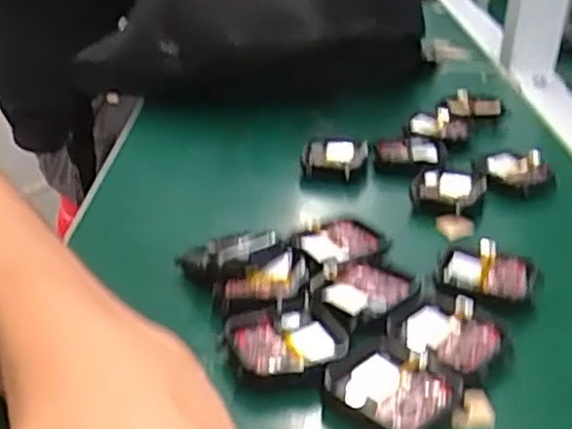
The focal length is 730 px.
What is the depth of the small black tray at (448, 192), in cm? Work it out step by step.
Endpoints: (410, 188), (484, 198)
True span ≈ 4.2 cm
Apparent span = √((484 - 410)² + (198 - 188)²) = 75 px
Distance from the camera = focal length · true span / apparent span = 730 · 4.2 / 75 = 40.9 cm
